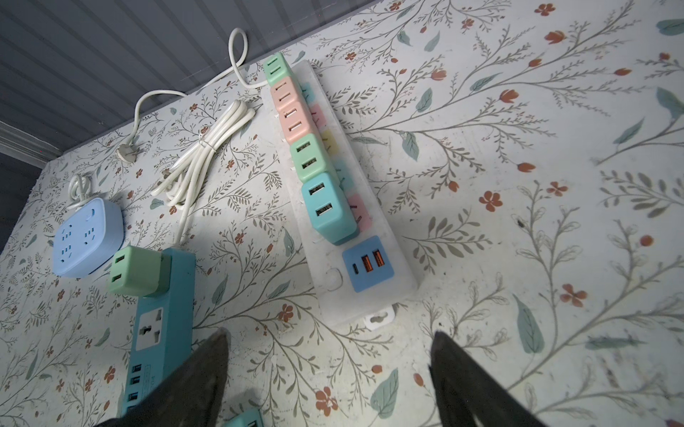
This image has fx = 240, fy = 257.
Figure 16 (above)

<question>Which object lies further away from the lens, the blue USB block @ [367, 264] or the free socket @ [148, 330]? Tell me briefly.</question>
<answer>The free socket is more distant.</answer>
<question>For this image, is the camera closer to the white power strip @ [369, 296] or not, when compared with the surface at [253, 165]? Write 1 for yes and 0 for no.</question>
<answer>1</answer>
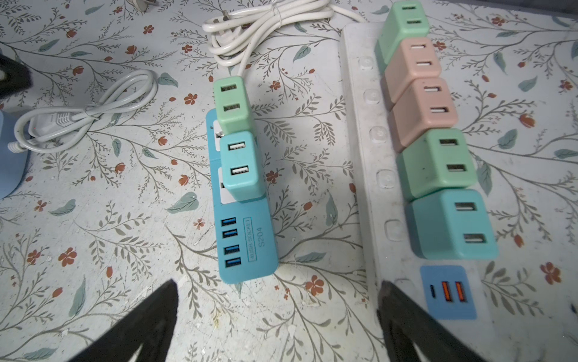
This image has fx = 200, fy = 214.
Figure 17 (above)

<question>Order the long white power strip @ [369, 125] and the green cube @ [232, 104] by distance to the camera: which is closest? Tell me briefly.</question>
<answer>Should be the green cube.</answer>
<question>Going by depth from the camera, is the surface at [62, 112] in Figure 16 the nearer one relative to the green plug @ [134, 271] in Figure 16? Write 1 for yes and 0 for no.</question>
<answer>0</answer>
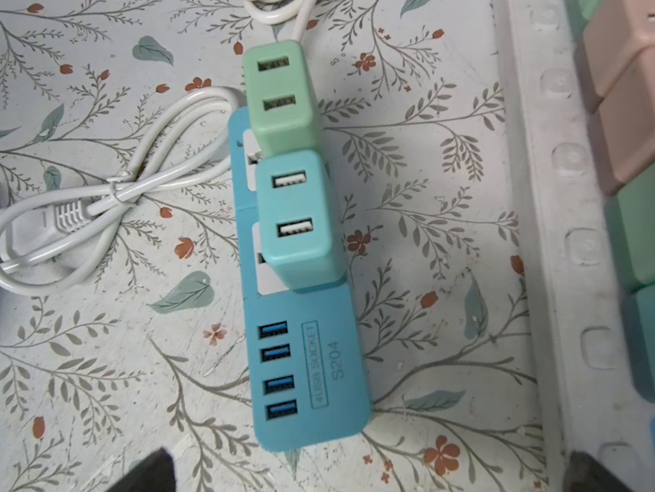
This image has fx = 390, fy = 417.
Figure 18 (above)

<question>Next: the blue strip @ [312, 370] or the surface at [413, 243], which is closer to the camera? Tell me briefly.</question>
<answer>I'd say the blue strip @ [312, 370].</answer>
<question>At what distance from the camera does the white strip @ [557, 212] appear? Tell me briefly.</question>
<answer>The white strip @ [557, 212] sits about 17.4 cm away.</answer>
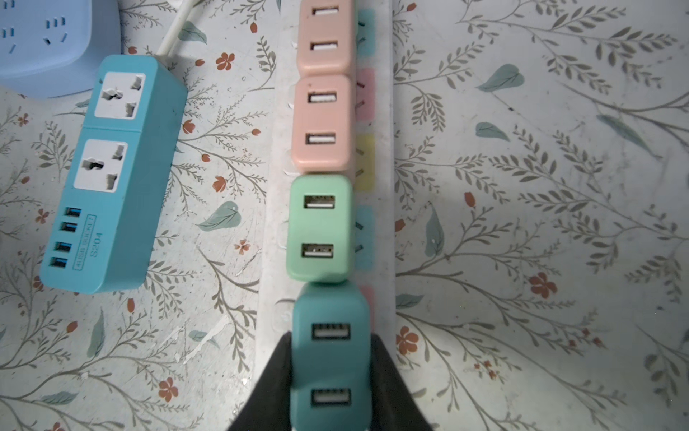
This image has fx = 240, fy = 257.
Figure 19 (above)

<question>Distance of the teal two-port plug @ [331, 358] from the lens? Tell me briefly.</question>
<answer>It's 7.6 cm away.</answer>
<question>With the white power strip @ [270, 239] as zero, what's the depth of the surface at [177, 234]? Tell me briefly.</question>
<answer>The gap is 4.0 cm.</answer>
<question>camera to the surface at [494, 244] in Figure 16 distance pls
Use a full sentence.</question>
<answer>The camera is 19.2 cm from the surface at [494, 244] in Figure 16.</answer>
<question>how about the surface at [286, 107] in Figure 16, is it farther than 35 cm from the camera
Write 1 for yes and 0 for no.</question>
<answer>0</answer>
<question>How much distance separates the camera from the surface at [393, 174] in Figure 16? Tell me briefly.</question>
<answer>Maybe 24.7 cm.</answer>
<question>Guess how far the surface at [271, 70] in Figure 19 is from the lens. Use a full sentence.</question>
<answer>The camera is 19.8 cm from the surface at [271, 70] in Figure 19.</answer>
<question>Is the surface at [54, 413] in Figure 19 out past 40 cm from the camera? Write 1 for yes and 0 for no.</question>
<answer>0</answer>
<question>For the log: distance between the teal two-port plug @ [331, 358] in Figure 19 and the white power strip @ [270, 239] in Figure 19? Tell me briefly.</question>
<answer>Just about 8.2 cm.</answer>
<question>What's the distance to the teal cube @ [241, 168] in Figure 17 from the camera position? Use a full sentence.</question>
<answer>The camera is 14.4 cm from the teal cube @ [241, 168] in Figure 17.</answer>
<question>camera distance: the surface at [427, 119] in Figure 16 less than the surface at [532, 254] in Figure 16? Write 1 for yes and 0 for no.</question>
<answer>0</answer>
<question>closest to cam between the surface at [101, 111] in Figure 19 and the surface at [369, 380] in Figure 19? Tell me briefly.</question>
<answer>Pretty sure it's the surface at [369, 380] in Figure 19.</answer>
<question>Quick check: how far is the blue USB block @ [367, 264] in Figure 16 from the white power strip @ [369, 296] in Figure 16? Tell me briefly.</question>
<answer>It's about 2.3 cm.</answer>
